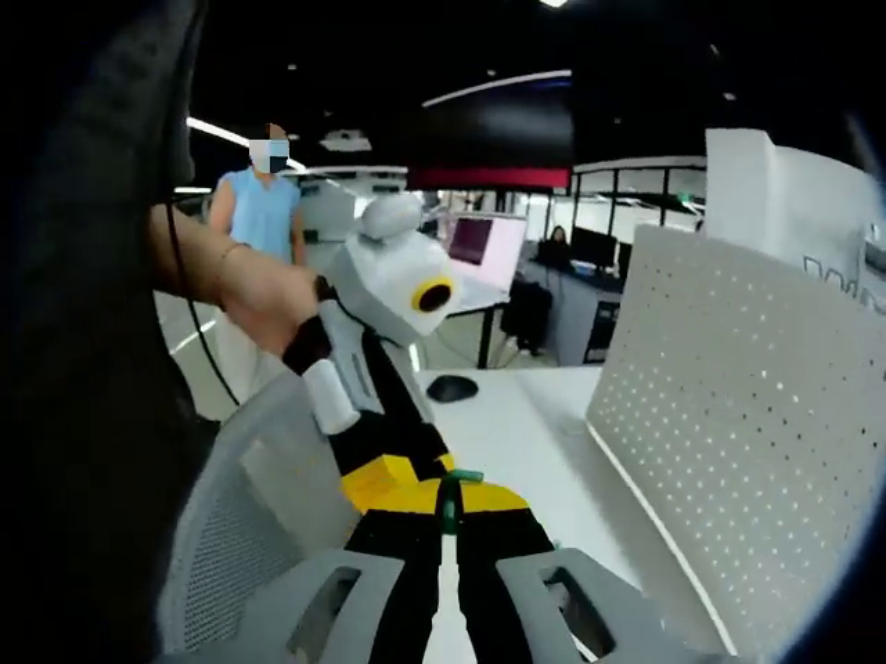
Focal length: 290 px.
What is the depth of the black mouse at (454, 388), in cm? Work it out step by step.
True size ≈ 9.7 cm
Edges: (428, 388), (478, 388)
Apparent size = 478 - 428 = 50 px
Depth = focal length · true size / apparent size = 290 · 9.7 / 50 = 56.3 cm
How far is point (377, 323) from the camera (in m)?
0.172
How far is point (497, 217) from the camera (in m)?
0.826
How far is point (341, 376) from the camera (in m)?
0.131
